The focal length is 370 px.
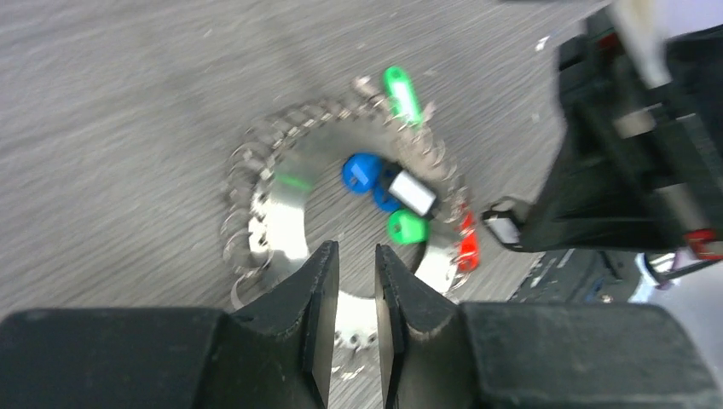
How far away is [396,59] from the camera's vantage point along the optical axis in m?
0.264

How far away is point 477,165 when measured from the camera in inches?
11.28

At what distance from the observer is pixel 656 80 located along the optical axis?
4.71 inches

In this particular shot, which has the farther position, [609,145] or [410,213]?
[410,213]

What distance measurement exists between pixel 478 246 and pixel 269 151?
0.166 metres

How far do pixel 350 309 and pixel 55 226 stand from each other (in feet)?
0.463

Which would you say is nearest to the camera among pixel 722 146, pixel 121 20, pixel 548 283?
pixel 722 146

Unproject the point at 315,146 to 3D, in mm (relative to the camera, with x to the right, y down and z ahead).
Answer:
(-26, -34, 211)

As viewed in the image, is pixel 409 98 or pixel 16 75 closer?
pixel 16 75

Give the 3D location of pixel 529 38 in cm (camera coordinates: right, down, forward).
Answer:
(16.3, -16.4, 35.6)

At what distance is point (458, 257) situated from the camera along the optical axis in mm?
247

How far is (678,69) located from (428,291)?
0.119 m

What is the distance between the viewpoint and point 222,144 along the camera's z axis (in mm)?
192

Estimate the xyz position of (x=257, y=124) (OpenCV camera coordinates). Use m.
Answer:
(-0.057, -0.045, 0.203)

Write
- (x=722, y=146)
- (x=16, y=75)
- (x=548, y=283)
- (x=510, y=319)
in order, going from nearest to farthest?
1. (x=510, y=319)
2. (x=722, y=146)
3. (x=16, y=75)
4. (x=548, y=283)

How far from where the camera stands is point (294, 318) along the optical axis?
0.073m

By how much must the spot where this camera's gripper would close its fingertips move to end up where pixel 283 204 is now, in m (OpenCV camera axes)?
(-0.039, -0.019, 0.048)

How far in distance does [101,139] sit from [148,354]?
0.172 metres

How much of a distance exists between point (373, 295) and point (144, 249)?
124 millimetres

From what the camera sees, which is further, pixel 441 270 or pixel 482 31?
pixel 482 31

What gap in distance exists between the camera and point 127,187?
167mm

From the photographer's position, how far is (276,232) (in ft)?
0.631

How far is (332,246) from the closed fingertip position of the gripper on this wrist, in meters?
0.013

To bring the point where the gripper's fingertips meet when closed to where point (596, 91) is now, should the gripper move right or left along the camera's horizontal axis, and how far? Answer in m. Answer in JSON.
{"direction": "right", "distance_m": 0.086}

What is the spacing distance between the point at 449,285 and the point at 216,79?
0.609 feet

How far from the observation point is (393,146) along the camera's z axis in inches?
8.93

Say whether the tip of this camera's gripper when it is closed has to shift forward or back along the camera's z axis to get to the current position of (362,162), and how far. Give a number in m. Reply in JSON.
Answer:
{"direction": "forward", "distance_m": 0.076}
